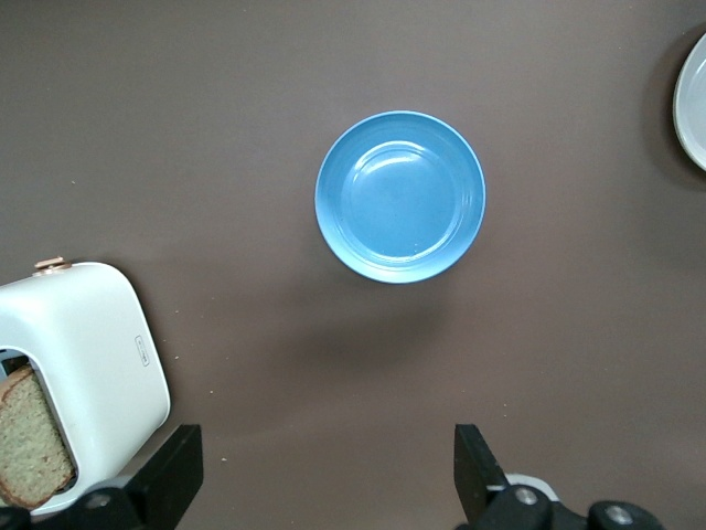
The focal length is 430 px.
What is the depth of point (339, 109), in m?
0.502
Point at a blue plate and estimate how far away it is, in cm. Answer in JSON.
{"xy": [400, 187], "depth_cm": 51.4}
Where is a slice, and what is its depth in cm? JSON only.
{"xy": [35, 460], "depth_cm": 37.2}
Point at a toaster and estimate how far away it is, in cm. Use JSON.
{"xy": [72, 319], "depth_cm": 41.2}
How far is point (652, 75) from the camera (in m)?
0.497
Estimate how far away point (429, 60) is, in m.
0.492
